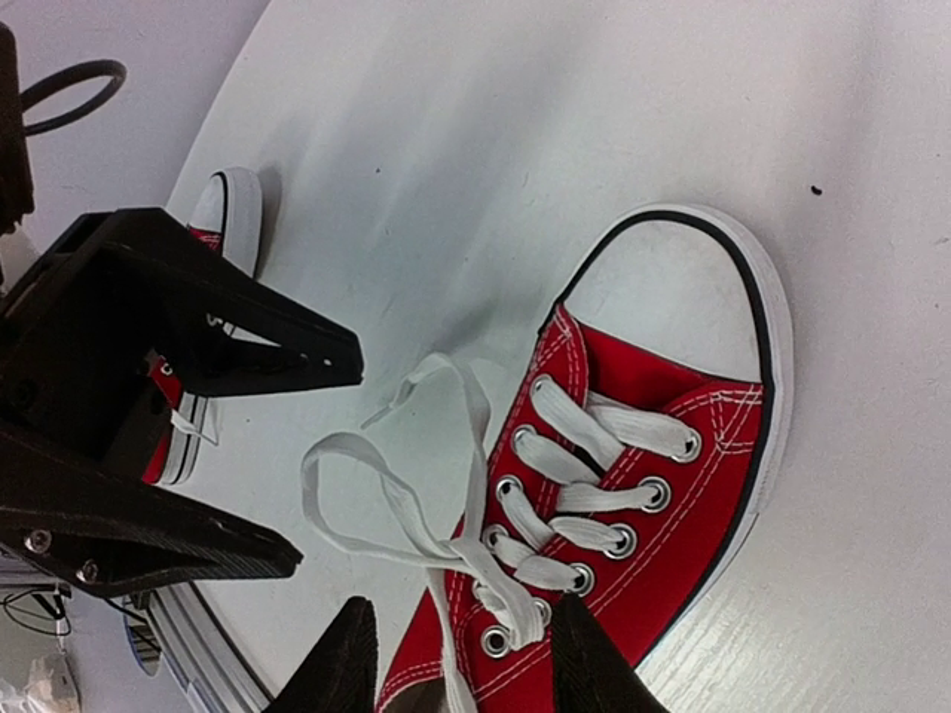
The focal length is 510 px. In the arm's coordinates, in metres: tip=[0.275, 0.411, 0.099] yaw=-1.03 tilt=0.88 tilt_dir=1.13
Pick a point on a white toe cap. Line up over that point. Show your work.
White toe cap: pixel (676, 305)
Where the gripper would land: (567, 574)
Error right in the image ~ 0.034 m
Error up in the image ~ 0.073 m
Image right, in the arm's axes = (cos(yaw), sin(yaw)) = (cos(-1.03), sin(-1.03)) = (0.515, -0.857)
Image up, in the arm's axes = (-sin(yaw), cos(yaw)) = (0.857, 0.515)
Move = error right * image right + error up * image up = 0.034 * (0.515, -0.857) + 0.073 * (0.857, 0.515) = (0.080, 0.008) m
New position = tip + move = (0.275, 0.411) + (0.080, 0.008) = (0.355, 0.419) m
Distance to move = sqrt(0.080**2 + 0.008**2) = 0.080 m
Lined up already (within 0.02 m)? 0.080 >= 0.02, so no
